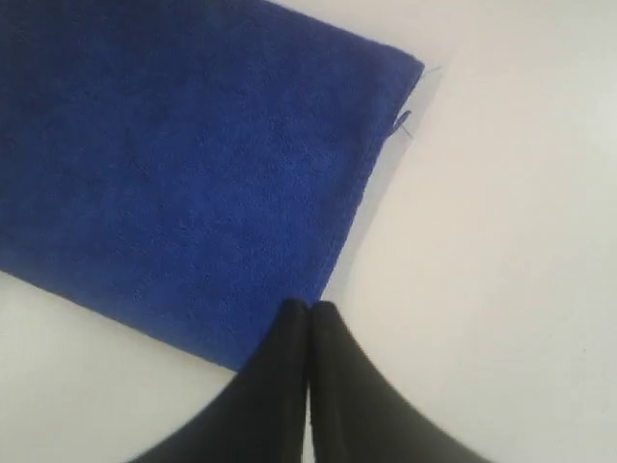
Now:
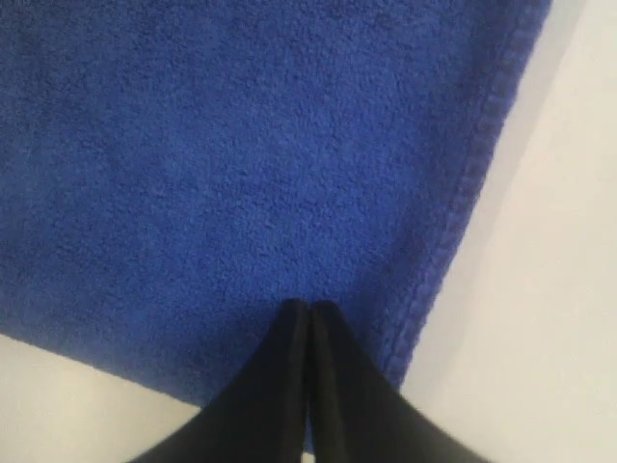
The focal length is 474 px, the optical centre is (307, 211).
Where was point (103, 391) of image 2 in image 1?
[98, 347]
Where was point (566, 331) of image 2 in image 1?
[370, 334]
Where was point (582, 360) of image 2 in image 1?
[377, 352]
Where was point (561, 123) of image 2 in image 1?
[375, 226]
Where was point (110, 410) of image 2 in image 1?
[99, 360]
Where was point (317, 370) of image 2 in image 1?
on the gripper
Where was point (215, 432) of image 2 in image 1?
on the gripper
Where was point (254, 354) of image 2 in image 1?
on the gripper
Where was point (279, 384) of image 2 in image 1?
on the gripper
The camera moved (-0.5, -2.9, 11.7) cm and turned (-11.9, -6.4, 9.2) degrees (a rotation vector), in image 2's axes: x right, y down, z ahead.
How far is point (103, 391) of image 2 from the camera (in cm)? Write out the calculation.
Match in image 1: (98, 347)
Lens distortion: small
With the camera's turn undone = (98, 347) rotated by (11.9, 6.4, -9.2) degrees = (180, 267)
Parallax in y = 267 − 391 = -124 px
Pixels from centre = 267 − 211 = 56 px
Depth = (focal length × move down − pixels from centre × move ahead) / parallax = (474 × (-2.9) − 56 × 11.7) / (-124) = (-1374.6 − 655.2) / (-124) = -2029.8 / (-124) = 16.4 cm
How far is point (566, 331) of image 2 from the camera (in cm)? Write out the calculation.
Match in image 1: (370, 334)
Lens distortion: small
With the camera's turn undone = (370, 334) rotated by (11.9, 6.4, -9.2) degrees = (433, 219)
Parallax in x = 433 − 566 = -133 px
Pixels from centre = 433 − 307 = 126 px
Depth = (focal length × move right − pixels from centre × move ahead) / parallax = (474 × (-0.5) − 126 × 11.7) / (-133) = (-237 − 1474.2) / (-133) = -1711.2 / (-133) = 12.9 cm
